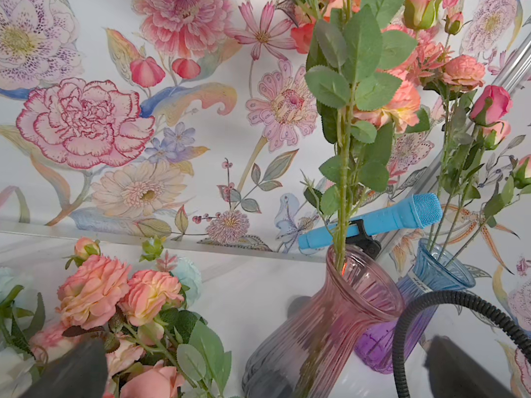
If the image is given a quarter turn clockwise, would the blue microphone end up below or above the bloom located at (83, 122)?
Below.

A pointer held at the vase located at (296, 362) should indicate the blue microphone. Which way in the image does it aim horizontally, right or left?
Right.

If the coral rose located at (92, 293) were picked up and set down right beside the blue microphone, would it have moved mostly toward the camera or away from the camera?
Away from the camera.

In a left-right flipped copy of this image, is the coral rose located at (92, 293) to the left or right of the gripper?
Right.

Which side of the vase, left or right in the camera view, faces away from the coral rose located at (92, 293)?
Right.

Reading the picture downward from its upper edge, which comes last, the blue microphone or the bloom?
The blue microphone.

